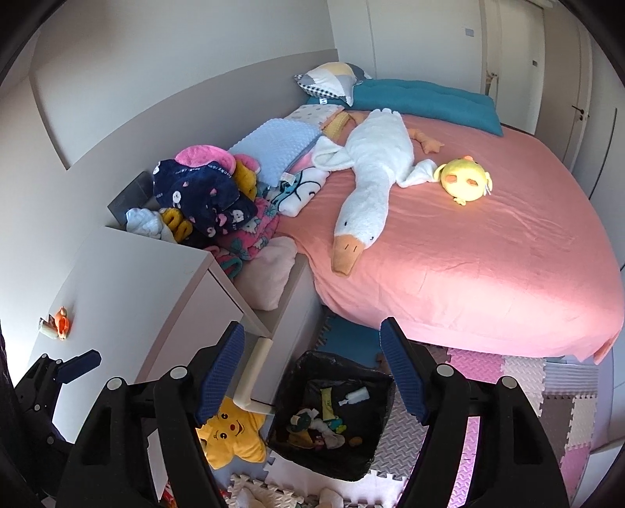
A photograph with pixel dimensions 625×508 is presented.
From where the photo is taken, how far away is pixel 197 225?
1.792 ft

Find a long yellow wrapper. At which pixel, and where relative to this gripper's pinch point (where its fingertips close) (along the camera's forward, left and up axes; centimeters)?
(327, 402), offset (65.7, -5.6, -48.5)

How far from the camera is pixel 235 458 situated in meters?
0.675

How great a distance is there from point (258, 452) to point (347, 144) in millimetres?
1251

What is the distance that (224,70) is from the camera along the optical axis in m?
0.748

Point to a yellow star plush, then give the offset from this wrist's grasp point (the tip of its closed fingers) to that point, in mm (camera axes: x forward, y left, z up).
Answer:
[230, 441], offset (535, 305, -626)

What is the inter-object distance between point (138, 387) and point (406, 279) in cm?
67.2

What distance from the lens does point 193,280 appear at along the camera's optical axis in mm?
316

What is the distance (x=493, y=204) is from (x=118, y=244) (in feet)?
3.841

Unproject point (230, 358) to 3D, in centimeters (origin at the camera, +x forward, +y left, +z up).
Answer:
(9.4, 3.6, -4.2)

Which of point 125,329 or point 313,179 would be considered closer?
point 125,329

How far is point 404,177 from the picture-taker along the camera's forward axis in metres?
0.785

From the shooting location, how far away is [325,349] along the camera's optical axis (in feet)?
3.145

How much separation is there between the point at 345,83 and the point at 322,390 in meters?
1.781

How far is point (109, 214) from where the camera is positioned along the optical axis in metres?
0.513

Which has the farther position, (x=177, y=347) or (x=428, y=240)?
(x=428, y=240)

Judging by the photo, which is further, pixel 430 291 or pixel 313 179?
pixel 313 179

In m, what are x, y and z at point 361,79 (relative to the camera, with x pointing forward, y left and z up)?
(1.395, -0.370, 1.377)

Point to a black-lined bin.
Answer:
[377, 425]

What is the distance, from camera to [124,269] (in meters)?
0.357
